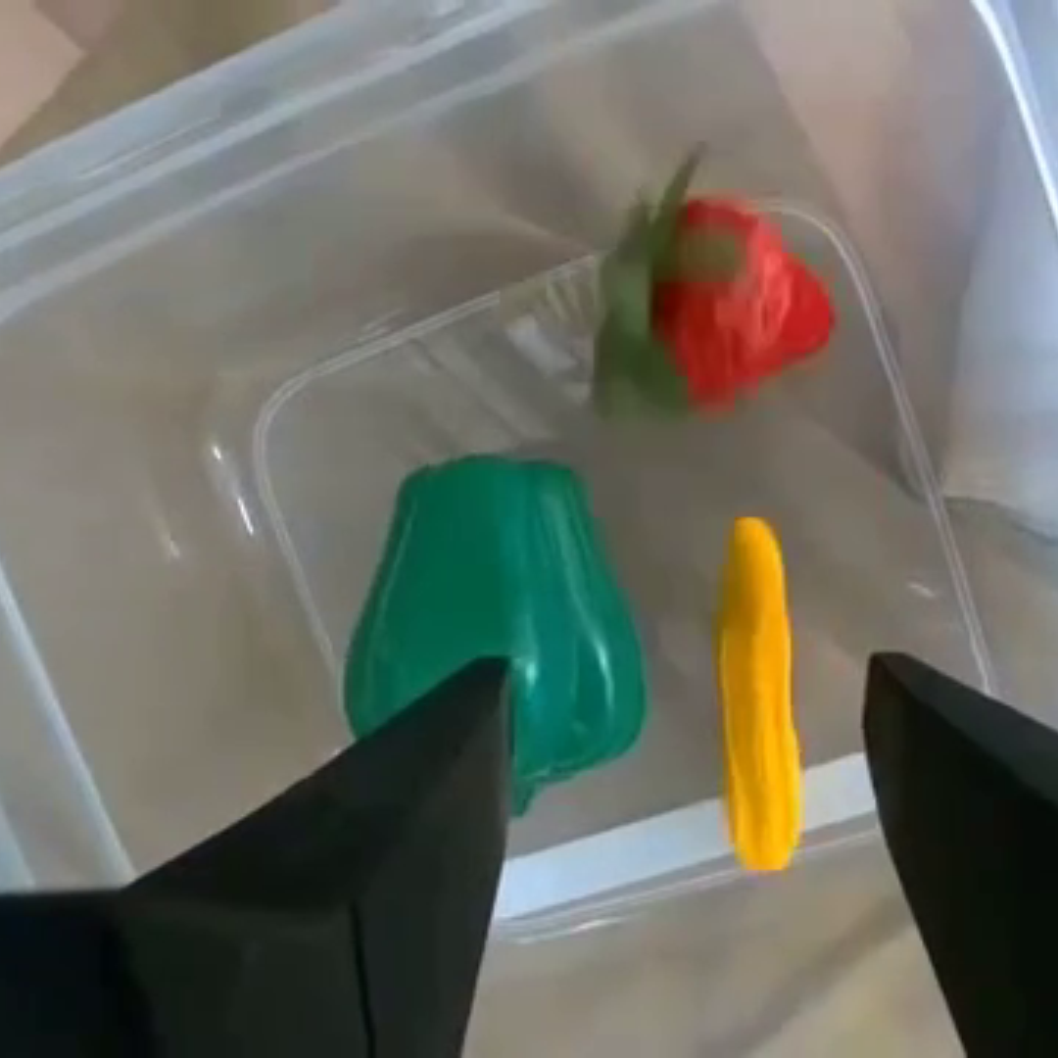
Which sits closer to the frame's right border: the small red toy strawberry at column 721, row 310 or the pepper at column 492, row 586?
1: the small red toy strawberry 2: the pepper
1
Turn this photo 90° to the right: does the pepper at column 492, row 586 end up above or below the small red toy strawberry at column 721, row 310?
1: above 2: below
1
